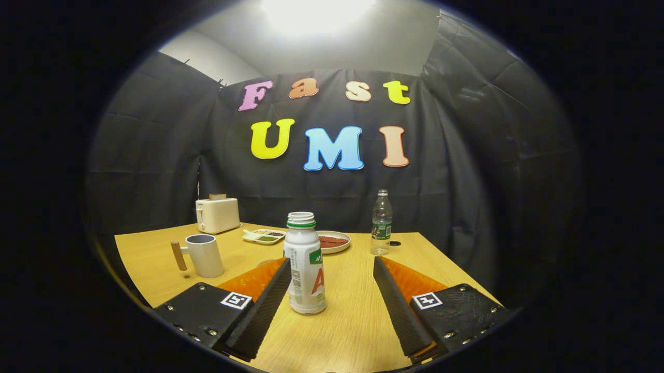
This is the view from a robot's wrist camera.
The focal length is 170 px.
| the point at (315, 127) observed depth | 100.8 centimetres |
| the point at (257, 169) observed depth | 105.9 centimetres |
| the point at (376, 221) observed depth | 47.4 centimetres |
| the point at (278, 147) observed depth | 104.1 centimetres |
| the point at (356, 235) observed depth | 68.0 centimetres |
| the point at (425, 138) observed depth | 88.4 centimetres |
